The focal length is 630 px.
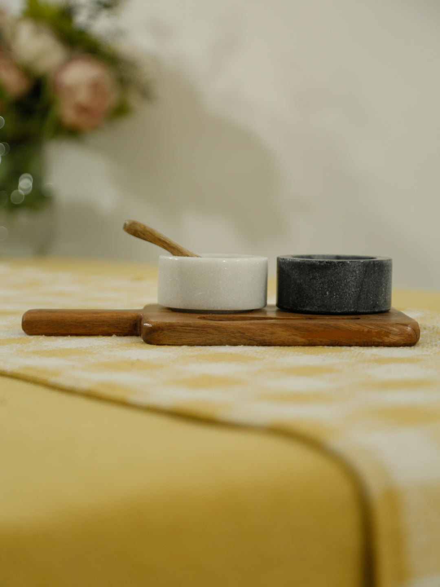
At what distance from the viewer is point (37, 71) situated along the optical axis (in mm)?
1640

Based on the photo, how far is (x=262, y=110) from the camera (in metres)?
1.74

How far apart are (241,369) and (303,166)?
131 centimetres

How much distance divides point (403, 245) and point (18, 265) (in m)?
0.95

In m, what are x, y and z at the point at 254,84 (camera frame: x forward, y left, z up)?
(1.74, -0.09, 0.58)

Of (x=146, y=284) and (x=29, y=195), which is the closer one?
(x=146, y=284)

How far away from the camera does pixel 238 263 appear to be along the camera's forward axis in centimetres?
64

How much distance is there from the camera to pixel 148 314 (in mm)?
619

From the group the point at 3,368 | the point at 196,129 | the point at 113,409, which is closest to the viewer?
the point at 113,409

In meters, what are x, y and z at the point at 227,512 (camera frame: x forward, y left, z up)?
(0.30, 0.00, -0.10)

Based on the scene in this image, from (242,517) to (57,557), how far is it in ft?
0.30

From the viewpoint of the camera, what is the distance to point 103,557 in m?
0.30

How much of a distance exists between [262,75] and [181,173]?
14.3 inches

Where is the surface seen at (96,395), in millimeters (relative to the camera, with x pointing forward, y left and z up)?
(403, 79, -65)

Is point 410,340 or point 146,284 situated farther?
point 146,284

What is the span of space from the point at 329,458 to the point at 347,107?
1.45 m

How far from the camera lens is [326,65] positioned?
1623mm

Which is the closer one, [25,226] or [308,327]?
[308,327]

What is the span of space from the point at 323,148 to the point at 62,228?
974 millimetres

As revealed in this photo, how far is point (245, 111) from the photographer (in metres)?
1.76

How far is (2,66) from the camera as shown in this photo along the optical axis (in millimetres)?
1605

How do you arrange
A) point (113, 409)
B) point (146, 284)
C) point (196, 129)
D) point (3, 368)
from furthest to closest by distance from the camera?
point (196, 129) → point (146, 284) → point (3, 368) → point (113, 409)

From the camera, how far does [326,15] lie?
63.2 inches
